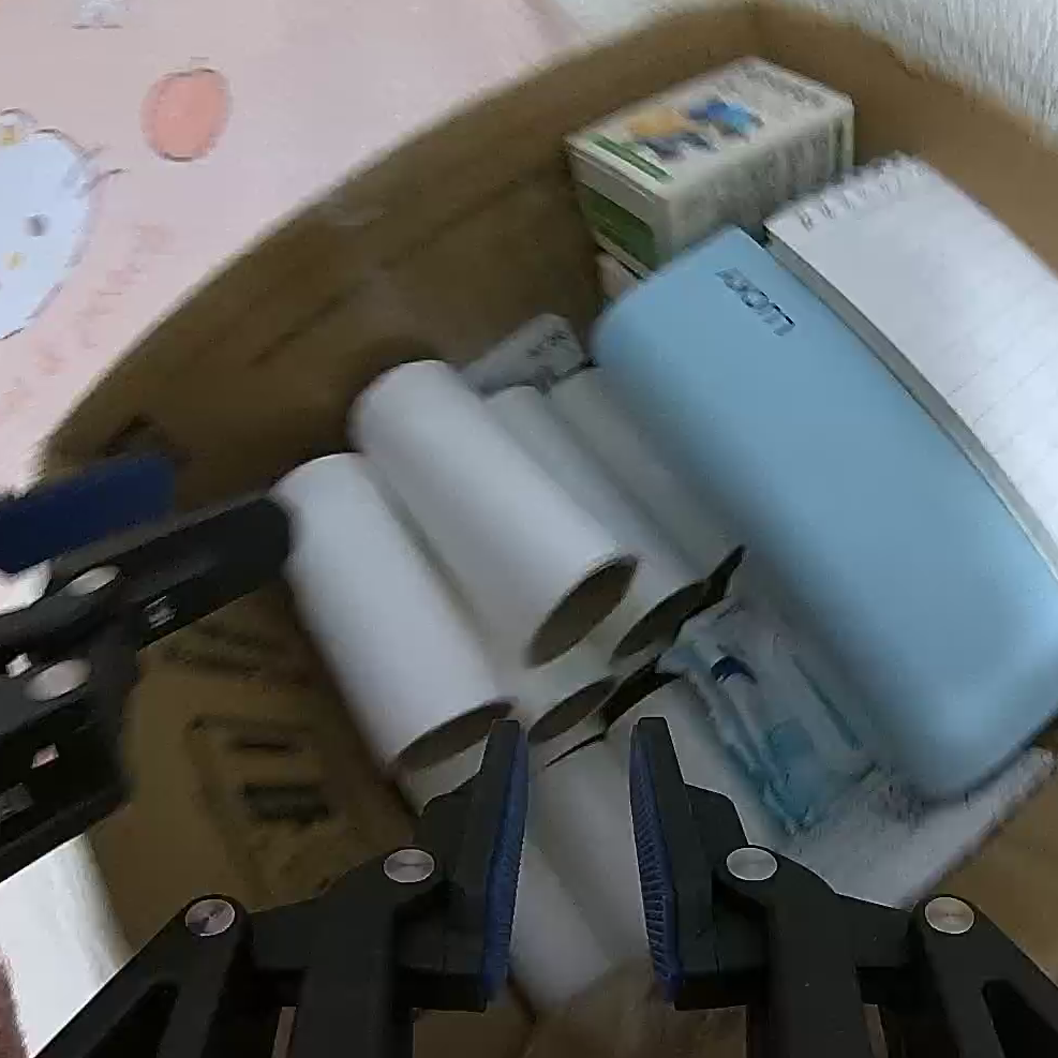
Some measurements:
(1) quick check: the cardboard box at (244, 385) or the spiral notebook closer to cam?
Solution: the spiral notebook
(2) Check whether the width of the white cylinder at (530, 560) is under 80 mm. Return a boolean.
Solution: true
